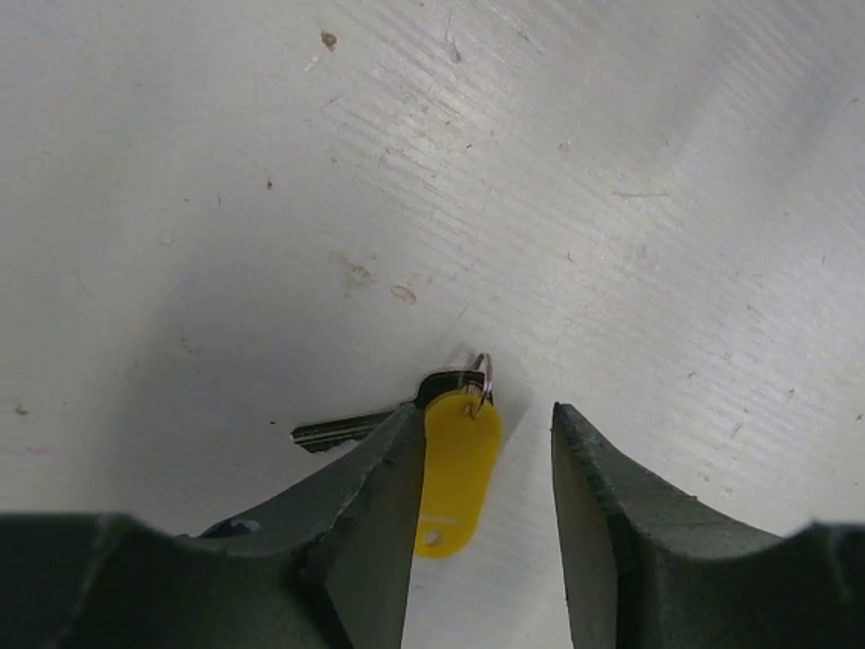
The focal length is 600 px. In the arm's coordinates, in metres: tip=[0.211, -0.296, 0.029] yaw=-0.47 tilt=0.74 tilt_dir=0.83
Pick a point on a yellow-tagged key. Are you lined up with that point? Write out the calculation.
Yellow-tagged key: pixel (464, 427)
Going straight down, the gripper lands at: (482, 405)
Offset right in the picture ≈ -0.005 m
Offset up in the picture ≈ -0.006 m
Picture right, in the arm's axes = (cos(yaw), sin(yaw)) = (cos(-0.47), sin(-0.47)) = (0.892, -0.453)
Picture up, in the arm's axes = (-sin(yaw), cos(yaw)) = (0.453, 0.892)
Move = offset right × picture right + offset up × picture up = -0.005 × (0.892, -0.453) + (-0.006) × (0.453, 0.892) = (-0.007, -0.003) m
Goal = tip + move = (0.211, -0.296) + (-0.007, -0.003) = (0.204, -0.299) m
Length of the move = √((-0.007)² + (-0.003)²) = 0.008 m
Lined up (within 0.02 m)? 0.008 < 0.02, so yes
